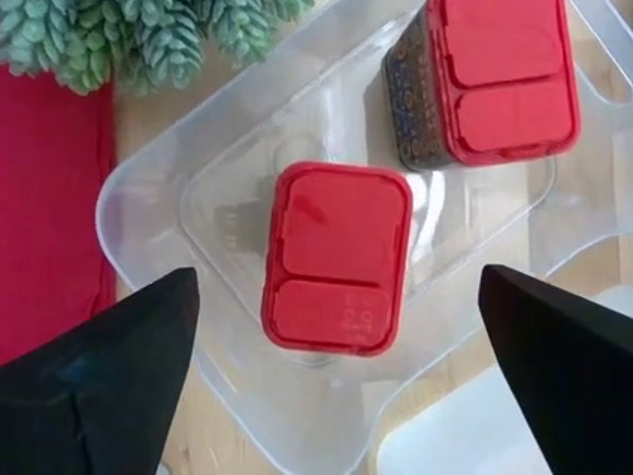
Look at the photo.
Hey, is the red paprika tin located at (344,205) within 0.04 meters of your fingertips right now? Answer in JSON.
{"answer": false}

